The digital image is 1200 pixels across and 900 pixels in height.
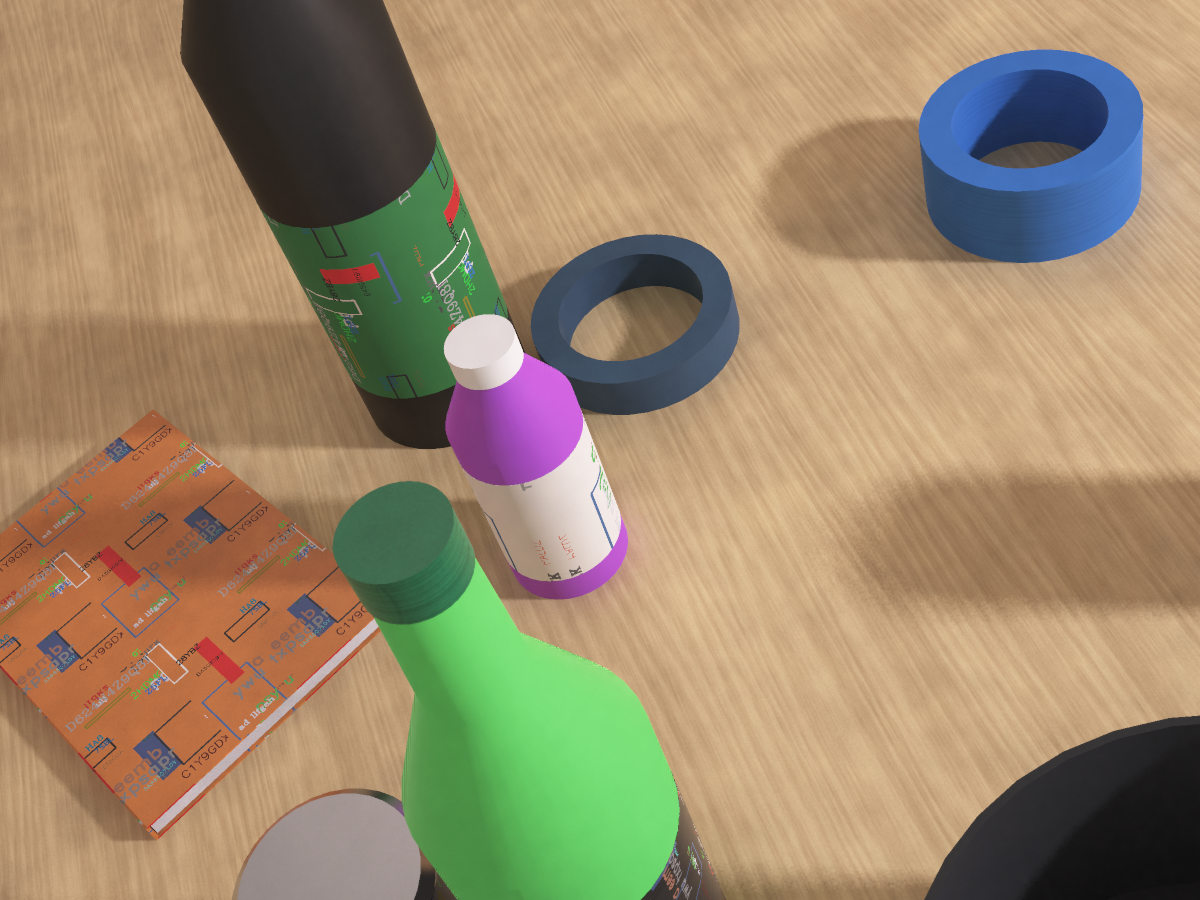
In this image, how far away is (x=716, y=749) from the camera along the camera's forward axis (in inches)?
25.69

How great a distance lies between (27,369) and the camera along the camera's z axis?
92.2 centimetres

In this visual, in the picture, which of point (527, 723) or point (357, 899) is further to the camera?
point (357, 899)

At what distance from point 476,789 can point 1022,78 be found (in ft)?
1.795

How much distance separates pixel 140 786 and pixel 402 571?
1.292 ft

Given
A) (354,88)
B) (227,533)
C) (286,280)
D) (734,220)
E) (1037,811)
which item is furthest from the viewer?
(286,280)

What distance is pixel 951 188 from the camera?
0.775m

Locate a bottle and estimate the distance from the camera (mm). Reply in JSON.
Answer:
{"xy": [531, 462], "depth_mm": 648}

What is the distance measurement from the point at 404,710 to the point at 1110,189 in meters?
0.419

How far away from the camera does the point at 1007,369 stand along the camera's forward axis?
2.443 feet

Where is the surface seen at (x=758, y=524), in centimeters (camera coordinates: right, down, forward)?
(7.3, 3.4, 72.2)

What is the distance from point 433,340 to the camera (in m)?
0.746

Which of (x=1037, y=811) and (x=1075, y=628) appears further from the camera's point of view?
(x=1075, y=628)

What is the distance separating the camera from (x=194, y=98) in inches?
41.95

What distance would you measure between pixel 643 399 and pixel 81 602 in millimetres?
297

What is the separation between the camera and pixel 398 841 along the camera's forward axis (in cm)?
53.4

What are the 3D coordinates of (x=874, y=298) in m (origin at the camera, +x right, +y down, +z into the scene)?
(0.140, -0.077, 0.795)

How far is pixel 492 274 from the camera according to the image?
77.6 cm
